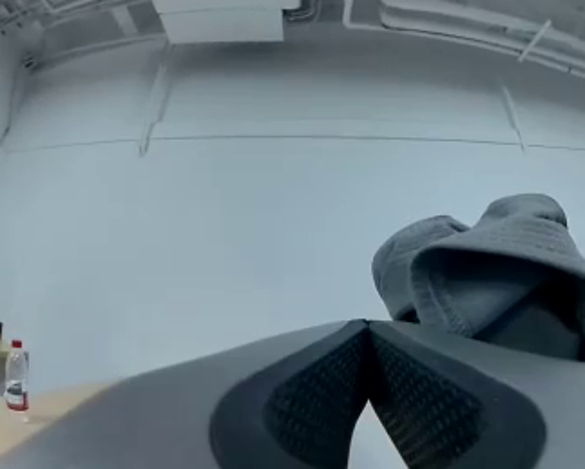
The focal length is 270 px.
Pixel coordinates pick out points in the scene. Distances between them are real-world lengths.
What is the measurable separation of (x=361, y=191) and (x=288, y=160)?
0.482 m

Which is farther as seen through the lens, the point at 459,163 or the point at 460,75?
the point at 460,75

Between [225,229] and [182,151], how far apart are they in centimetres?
63.4

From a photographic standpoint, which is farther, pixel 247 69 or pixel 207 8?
pixel 247 69

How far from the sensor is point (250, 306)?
144.3cm

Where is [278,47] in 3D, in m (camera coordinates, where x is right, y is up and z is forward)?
(-0.189, 1.505, 1.967)

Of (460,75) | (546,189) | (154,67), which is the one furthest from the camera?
(154,67)

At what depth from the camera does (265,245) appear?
4.993 feet

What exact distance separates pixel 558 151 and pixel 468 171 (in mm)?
969

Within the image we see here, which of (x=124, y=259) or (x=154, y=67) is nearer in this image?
(x=124, y=259)

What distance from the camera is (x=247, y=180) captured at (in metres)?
1.639

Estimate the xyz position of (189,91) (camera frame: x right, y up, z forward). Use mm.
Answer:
(-822, 1033, 1913)

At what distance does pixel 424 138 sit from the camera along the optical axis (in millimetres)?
1593

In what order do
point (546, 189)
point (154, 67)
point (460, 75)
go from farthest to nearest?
point (154, 67) > point (460, 75) > point (546, 189)

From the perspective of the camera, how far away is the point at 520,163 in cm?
145.7

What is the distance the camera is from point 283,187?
5.257ft

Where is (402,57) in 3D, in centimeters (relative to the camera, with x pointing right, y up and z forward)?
(85.5, 146.6, 182.7)

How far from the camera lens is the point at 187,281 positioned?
1516 mm

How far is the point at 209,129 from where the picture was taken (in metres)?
1.773

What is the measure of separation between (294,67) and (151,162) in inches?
48.22

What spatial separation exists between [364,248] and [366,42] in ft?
5.826

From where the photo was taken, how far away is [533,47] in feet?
3.933

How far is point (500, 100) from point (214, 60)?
7.871 feet
